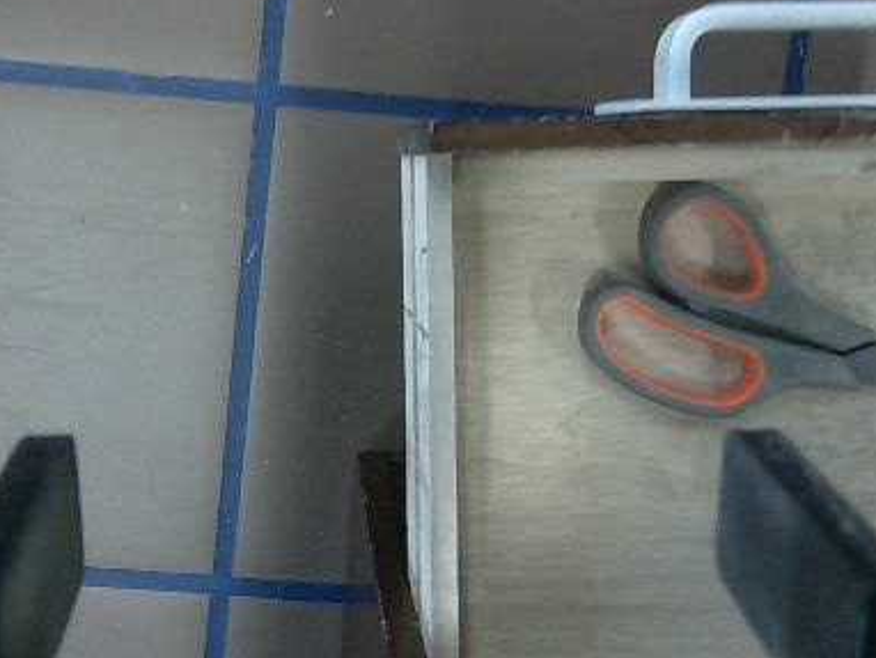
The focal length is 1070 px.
> How deep is the scissors at pixel <730, 333> relative to the fingertips, in the gripper's pointing direction? I need it in millimetres.
211 mm
> Looking at the image, how far left or right of the fingertips is the scissors at pixel <730, 333>? I need it in millimetres.
Right 126 mm
